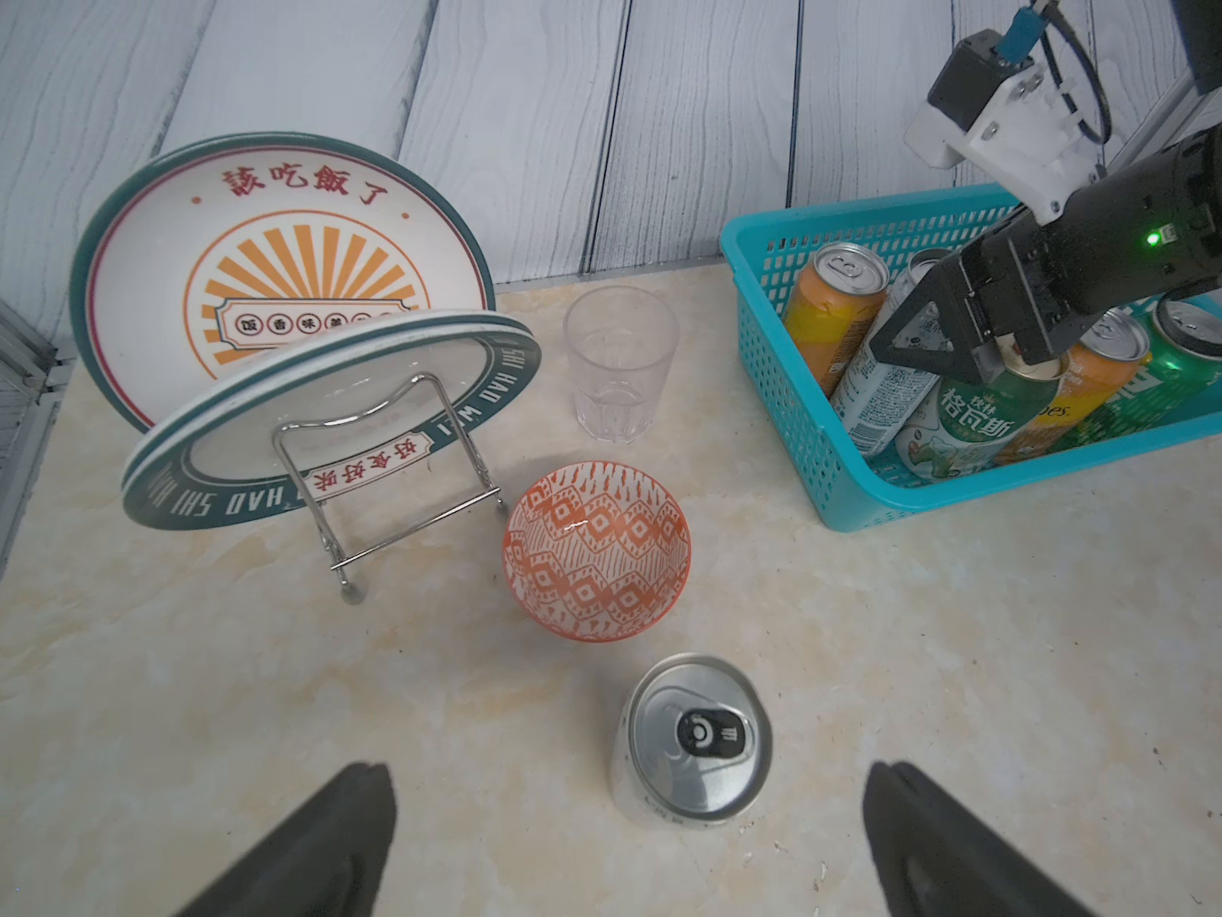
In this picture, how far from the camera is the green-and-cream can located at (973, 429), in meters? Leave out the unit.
0.354
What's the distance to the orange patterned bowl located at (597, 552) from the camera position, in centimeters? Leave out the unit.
35.8
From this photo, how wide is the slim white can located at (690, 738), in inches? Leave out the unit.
2.2
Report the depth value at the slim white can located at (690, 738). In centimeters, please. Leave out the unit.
18.2
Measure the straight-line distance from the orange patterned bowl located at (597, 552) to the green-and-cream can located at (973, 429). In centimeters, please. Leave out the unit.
27.1
